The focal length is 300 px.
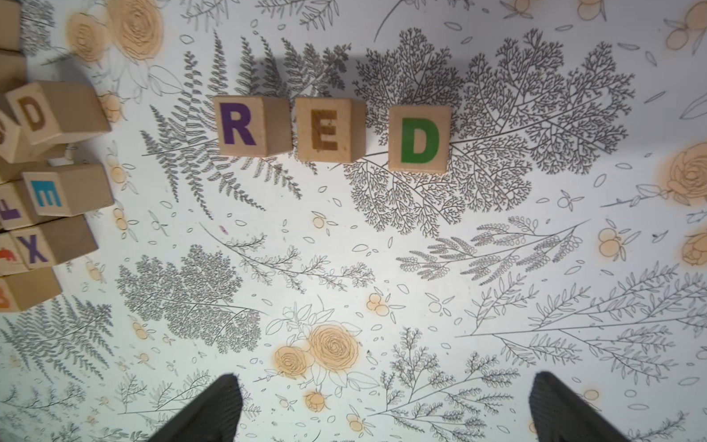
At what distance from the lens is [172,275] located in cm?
24.9

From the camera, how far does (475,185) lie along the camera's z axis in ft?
0.541

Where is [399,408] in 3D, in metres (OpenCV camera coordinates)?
(0.036, 0.134, 0.226)

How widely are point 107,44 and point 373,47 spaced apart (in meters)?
0.173

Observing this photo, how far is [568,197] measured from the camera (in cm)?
15.3

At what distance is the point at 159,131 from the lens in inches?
8.42

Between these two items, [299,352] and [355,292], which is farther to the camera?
[299,352]

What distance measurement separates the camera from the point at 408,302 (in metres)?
0.198

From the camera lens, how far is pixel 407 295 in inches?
7.75

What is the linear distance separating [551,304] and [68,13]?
13.63 inches

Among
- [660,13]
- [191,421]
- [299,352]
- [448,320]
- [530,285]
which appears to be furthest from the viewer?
[299,352]

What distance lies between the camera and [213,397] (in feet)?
0.290

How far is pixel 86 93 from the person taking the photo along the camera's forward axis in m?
0.213

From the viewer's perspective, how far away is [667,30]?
0.399ft

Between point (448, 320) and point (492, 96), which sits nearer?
point (492, 96)

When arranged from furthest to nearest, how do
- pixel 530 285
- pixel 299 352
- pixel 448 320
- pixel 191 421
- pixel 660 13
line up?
pixel 299 352
pixel 448 320
pixel 530 285
pixel 660 13
pixel 191 421

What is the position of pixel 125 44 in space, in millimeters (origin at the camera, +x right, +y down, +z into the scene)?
(-142, -103, 202)

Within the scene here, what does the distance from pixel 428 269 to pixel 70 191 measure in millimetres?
241

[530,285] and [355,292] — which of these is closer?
[530,285]

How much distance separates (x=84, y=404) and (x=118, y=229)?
210mm

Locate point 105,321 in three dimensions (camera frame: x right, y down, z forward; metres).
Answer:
(-0.217, 0.083, 0.288)

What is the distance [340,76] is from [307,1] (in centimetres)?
3.9

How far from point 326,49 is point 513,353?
20.9 cm
